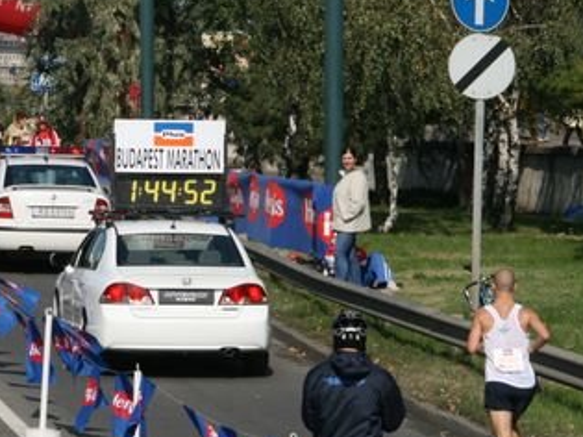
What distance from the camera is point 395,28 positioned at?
40707mm

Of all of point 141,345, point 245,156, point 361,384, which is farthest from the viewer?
point 245,156

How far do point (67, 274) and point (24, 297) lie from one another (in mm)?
800

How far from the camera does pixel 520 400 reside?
17690mm

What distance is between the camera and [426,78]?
4085 centimetres

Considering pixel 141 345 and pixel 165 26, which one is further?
pixel 165 26

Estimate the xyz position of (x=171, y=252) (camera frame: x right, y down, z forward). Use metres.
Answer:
(-1.12, 0.32, 24.83)

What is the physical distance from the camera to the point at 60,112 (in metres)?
54.7

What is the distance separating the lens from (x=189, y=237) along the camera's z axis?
25.0 meters

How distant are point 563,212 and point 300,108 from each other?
6187 mm

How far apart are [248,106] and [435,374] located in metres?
26.1

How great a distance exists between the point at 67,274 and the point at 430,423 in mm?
4884

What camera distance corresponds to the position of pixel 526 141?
48.7 metres

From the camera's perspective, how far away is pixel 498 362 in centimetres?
1776

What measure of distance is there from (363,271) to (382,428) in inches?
664

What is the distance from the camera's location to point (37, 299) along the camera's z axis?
91.4 ft

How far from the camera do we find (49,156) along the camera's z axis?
34973mm

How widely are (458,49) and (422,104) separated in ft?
58.8

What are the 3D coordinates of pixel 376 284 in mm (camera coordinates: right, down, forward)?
(975, 753, 30671)

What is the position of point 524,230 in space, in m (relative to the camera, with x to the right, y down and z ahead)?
(3.74, 0.20, 43.10)

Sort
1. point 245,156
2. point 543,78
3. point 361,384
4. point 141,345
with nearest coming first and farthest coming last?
1. point 361,384
2. point 141,345
3. point 543,78
4. point 245,156

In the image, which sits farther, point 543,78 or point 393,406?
point 543,78
